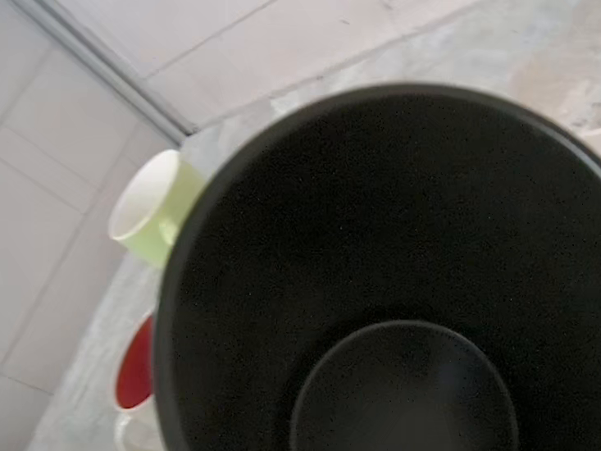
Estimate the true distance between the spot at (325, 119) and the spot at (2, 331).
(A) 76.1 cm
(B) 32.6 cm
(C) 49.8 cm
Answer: A
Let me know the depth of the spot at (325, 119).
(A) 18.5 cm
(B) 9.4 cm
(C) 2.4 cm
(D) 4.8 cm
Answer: B
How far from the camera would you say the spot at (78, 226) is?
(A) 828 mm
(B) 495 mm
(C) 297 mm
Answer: A
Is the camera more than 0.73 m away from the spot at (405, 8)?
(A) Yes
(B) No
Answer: B
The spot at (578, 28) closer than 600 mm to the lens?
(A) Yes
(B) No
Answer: A
